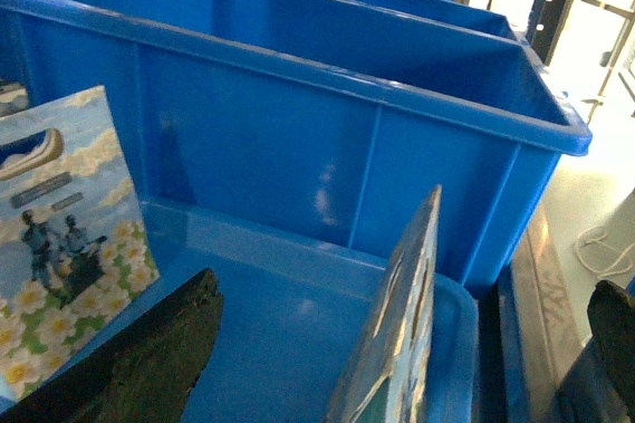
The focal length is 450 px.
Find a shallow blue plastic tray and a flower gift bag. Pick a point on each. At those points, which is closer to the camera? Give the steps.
Shallow blue plastic tray: at (340, 128), depth ≈ 32.9 cm
Flower gift bag: at (75, 257), depth ≈ 28.4 cm
Depths: 28.4 < 32.9
Closer: flower gift bag
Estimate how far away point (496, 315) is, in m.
0.378
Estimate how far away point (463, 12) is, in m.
0.866
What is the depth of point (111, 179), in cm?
30.1
